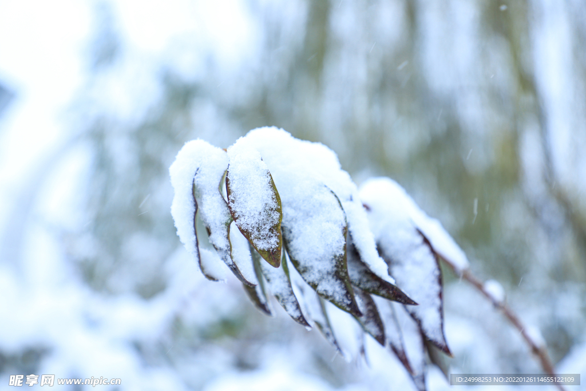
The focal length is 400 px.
Determine the physical width of the green leaf at 320,244. Tell me briefly.

A grasp on the green leaf at 320,244 requires a jaw opening of about 2.4 cm.

